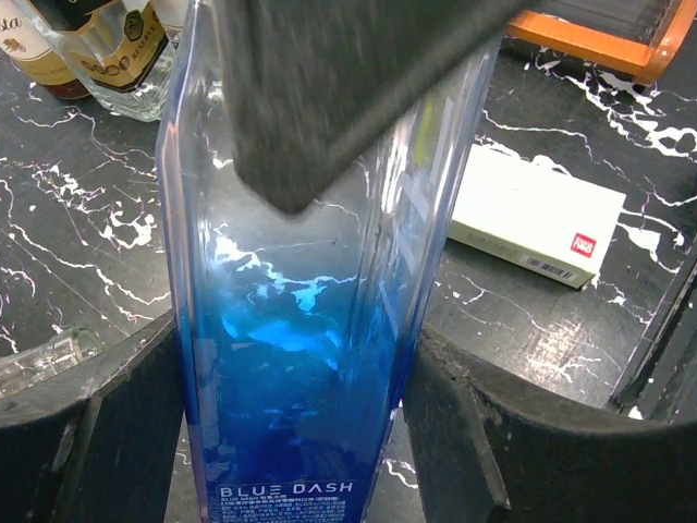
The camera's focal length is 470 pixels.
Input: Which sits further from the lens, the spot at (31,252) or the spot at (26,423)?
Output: spot at (31,252)
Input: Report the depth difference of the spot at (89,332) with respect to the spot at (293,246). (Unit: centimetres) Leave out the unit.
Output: 22.2
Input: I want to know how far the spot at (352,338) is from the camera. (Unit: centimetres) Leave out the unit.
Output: 10.7
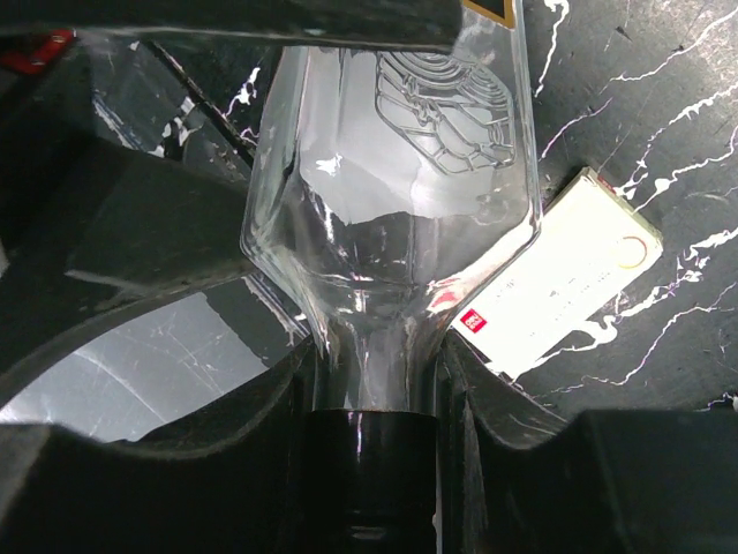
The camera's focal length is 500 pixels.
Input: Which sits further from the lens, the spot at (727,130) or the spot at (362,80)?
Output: spot at (727,130)
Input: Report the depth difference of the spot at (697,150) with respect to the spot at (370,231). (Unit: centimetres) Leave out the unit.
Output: 12.3
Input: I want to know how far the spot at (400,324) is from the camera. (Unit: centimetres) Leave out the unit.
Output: 11.2
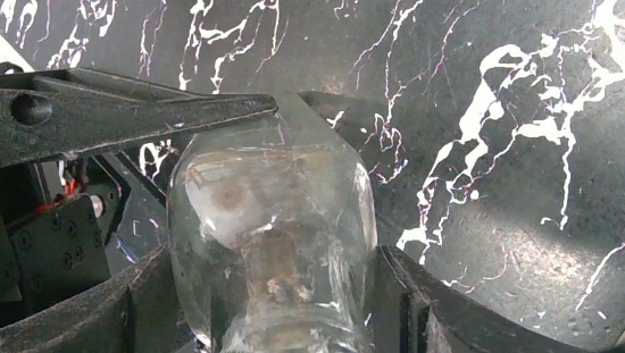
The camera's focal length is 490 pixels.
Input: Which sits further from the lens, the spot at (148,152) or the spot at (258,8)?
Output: spot at (148,152)
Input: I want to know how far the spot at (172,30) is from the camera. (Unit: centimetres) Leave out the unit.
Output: 36.6
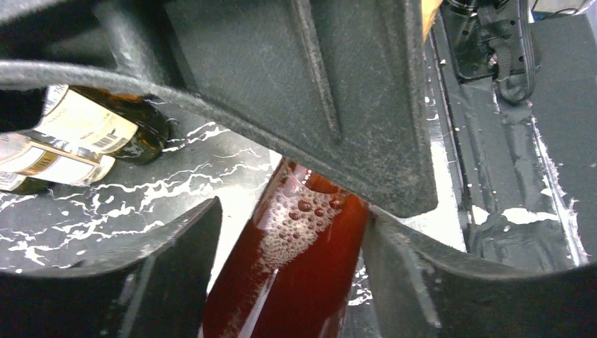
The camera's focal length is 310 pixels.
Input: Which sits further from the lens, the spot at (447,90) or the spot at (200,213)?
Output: spot at (447,90)
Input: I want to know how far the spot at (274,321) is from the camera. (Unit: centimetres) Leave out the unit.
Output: 10.3
